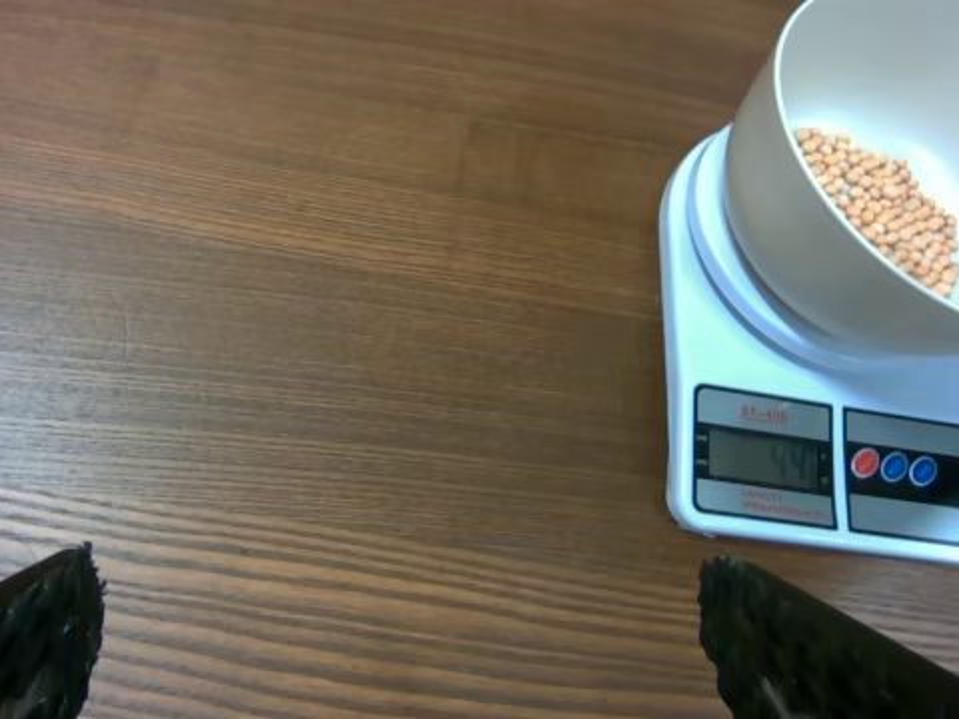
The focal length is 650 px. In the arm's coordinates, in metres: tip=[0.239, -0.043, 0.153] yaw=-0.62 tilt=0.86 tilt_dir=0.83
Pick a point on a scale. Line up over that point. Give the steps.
Scale: pixel (826, 446)
Spot straight below the gripper: (352, 614)
Error right in the picture: about 0.204 m
Error up in the picture: about 0.071 m
Picture right, in the arm's axes = (cos(yaw), sin(yaw)) = (cos(-0.62), sin(-0.62)) = (0.814, -0.581)
Picture up, in the arm's axes = (-sin(yaw), cos(yaw)) = (0.581, 0.814)
Move = error right * picture right + error up * picture up = 0.204 * (0.814, -0.581) + 0.071 * (0.581, 0.814) = (0.207, -0.061) m
Target = tip + move = (0.239, -0.043) + (0.207, -0.061) = (0.446, -0.104) m
Length of the move = sqrt(0.207^2 + (-0.061)^2) = 0.216 m
Lined up before the move (within 0.02 m)? 0.216 >= 0.02, so no
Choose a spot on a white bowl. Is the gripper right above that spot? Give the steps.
White bowl: pixel (924, 72)
Spot straight below the gripper: (352, 614)
Error right in the picture: about 0.252 m
Error up in the picture: about 0.238 m
Picture right, in the arm's axes = (cos(yaw), sin(yaw)) = (cos(-0.62), sin(-0.62)) = (0.814, -0.581)
Picture up, in the arm's axes = (-sin(yaw), cos(yaw)) = (0.581, 0.814)
Move = error right * picture right + error up * picture up = 0.252 * (0.814, -0.581) + 0.238 * (0.581, 0.814) = (0.343, 0.047) m
Target = tip + move = (0.239, -0.043) + (0.343, 0.047) = (0.582, 0.004) m
Length of the move = sqrt(0.343^2 + 0.047^2) = 0.346 m
Lined up (within 0.02 m)? 0.346 >= 0.02, so no
